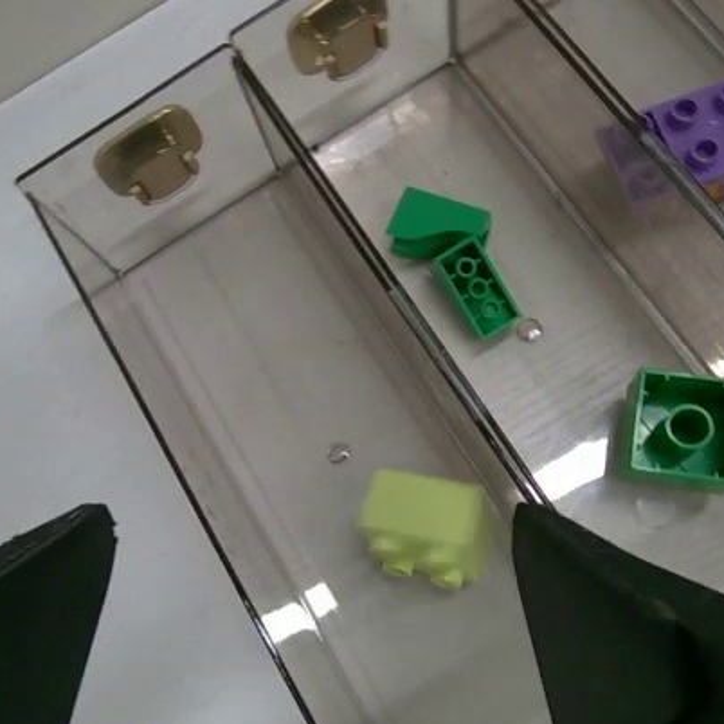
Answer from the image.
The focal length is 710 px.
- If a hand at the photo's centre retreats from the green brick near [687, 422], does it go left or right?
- left
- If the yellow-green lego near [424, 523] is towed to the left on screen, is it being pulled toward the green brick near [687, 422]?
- no
